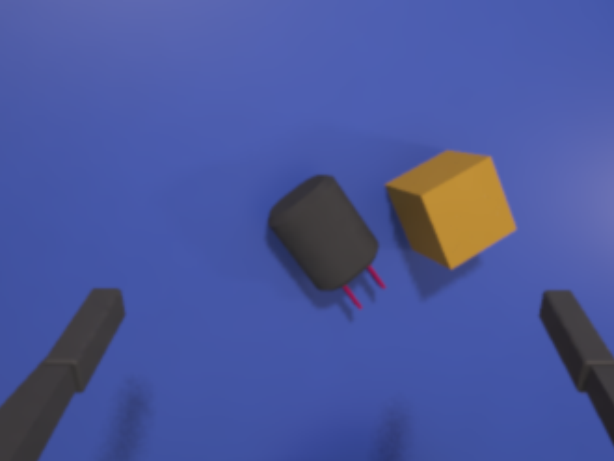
<question>Looking at this photo, what's the depth of the charger located at [324, 235]?
(1) 31 centimetres (2) 44 centimetres (3) 22 centimetres (4) 15 centimetres</question>
<answer>3</answer>
<question>Measure the block located at [451, 207] to the charger located at [324, 235], straight line.
(1) 2 centimetres (2) 5 centimetres (3) 10 centimetres (4) 1 centimetre</question>
<answer>2</answer>
<question>is the camera less than 10 centimetres away from pixel [66, 173]
(1) No (2) Yes</question>
<answer>1</answer>
<question>What is the depth value of the block located at [451, 207]?
(1) 22 centimetres (2) 37 centimetres</question>
<answer>1</answer>
<question>pixel [347, 110] further than 10 centimetres from cam
(1) Yes (2) No</question>
<answer>1</answer>
<question>Distance from camera to pixel [447, 409]: does it exceed 52 centimetres?
(1) Yes (2) No</question>
<answer>2</answer>
<question>Find the depth of pixel [428, 376].
(1) 27 centimetres (2) 43 centimetres (3) 17 centimetres</question>
<answer>1</answer>
